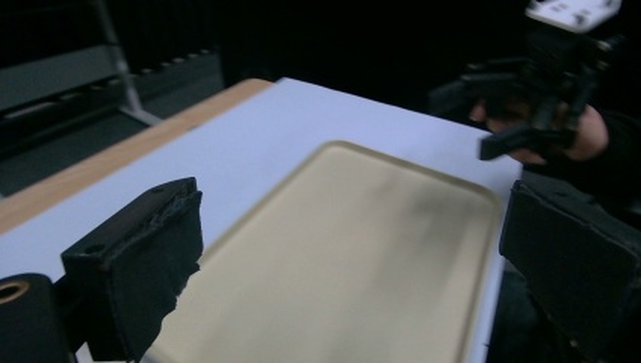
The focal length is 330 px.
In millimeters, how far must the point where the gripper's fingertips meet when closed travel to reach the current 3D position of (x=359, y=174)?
369

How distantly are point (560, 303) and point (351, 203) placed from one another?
35.6 cm

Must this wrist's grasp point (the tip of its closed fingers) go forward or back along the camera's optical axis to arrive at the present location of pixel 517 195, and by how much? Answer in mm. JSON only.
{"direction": "back", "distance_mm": 26}

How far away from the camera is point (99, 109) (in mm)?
1887

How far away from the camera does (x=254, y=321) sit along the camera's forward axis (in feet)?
0.985

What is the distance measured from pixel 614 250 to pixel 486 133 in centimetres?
58.1

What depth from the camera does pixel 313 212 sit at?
0.415 metres

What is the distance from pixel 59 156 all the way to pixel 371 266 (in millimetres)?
1752

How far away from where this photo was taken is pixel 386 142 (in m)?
0.550

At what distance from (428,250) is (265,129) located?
342mm

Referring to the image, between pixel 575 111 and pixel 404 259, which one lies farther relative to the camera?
pixel 404 259

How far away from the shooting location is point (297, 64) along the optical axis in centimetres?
133.7

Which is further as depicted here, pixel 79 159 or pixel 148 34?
pixel 148 34

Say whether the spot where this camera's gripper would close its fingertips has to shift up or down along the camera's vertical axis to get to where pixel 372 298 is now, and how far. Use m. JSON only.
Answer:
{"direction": "down", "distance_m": 0.108}

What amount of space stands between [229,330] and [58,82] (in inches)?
68.30

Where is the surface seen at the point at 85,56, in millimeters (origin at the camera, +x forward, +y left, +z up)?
(1527, 1103, 588)

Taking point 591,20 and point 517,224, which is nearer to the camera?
point 517,224

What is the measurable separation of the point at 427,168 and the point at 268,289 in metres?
0.285

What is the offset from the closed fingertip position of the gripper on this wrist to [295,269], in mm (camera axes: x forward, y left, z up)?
(233, 36, -85)

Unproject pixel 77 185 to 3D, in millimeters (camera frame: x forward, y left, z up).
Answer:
(461, 344, -5)

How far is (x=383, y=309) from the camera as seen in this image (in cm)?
31.4

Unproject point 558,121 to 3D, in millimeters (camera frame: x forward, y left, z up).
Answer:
(290, -212, 54)

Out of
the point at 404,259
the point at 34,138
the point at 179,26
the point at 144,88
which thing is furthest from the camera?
the point at 179,26

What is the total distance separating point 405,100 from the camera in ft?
3.501

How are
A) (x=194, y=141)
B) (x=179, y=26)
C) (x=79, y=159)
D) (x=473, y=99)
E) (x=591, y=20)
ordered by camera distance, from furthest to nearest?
1. (x=179, y=26)
2. (x=79, y=159)
3. (x=194, y=141)
4. (x=473, y=99)
5. (x=591, y=20)

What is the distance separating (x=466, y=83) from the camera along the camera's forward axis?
328 millimetres

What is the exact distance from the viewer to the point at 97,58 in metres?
1.572
